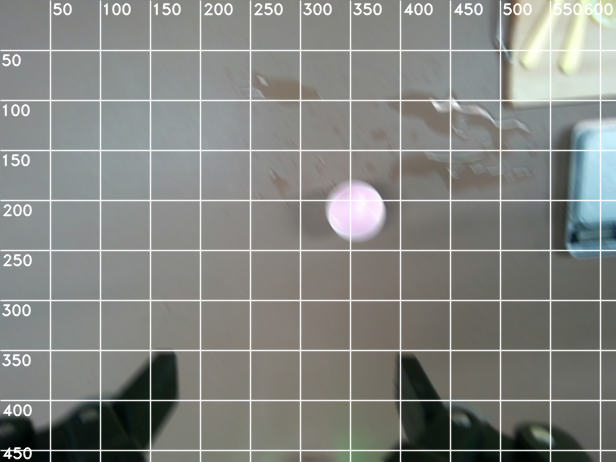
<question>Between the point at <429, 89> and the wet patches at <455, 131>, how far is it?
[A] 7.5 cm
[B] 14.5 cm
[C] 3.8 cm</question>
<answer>A</answer>
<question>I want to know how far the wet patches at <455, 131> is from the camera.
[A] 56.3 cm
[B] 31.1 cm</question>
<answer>A</answer>
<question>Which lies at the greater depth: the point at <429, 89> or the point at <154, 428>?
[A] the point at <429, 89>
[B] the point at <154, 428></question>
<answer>A</answer>
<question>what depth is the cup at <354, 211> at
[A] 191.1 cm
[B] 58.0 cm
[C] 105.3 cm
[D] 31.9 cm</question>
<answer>B</answer>
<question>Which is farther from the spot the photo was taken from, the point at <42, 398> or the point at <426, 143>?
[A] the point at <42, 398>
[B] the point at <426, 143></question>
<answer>A</answer>
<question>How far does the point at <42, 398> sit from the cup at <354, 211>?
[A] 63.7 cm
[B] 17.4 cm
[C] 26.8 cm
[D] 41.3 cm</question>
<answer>A</answer>
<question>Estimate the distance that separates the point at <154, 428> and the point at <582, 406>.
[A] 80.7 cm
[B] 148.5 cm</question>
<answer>A</answer>
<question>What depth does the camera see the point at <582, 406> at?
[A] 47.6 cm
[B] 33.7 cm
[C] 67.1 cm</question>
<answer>C</answer>
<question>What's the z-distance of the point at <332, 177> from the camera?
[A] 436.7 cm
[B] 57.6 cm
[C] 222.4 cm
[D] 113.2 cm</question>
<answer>B</answer>
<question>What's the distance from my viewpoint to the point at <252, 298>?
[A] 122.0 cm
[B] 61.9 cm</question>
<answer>B</answer>
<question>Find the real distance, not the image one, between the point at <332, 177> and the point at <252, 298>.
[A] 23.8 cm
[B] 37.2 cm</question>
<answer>A</answer>
